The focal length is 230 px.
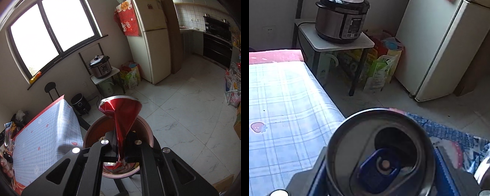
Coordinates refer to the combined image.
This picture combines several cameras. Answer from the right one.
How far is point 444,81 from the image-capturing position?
1716 mm

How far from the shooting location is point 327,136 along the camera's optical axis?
14.93 inches

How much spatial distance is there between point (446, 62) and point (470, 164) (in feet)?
4.999

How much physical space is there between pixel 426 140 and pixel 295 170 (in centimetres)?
28.5

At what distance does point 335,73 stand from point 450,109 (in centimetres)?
97.9

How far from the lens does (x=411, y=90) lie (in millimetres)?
1760

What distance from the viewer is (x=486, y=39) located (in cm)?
165.8

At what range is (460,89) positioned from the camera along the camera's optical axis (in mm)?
1950

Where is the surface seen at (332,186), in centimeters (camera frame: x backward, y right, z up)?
(-9.1, -1.6, -3.7)

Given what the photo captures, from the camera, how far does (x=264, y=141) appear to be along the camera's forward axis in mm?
354

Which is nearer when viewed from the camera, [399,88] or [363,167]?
[363,167]

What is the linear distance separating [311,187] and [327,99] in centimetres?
37.3

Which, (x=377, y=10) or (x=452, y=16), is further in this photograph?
(x=377, y=10)

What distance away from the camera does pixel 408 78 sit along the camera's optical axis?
176.3 cm

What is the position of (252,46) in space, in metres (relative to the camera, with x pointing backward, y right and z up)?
(-1.334, -0.768, 0.331)

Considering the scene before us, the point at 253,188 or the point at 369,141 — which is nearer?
the point at 369,141

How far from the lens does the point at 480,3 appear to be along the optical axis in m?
1.268
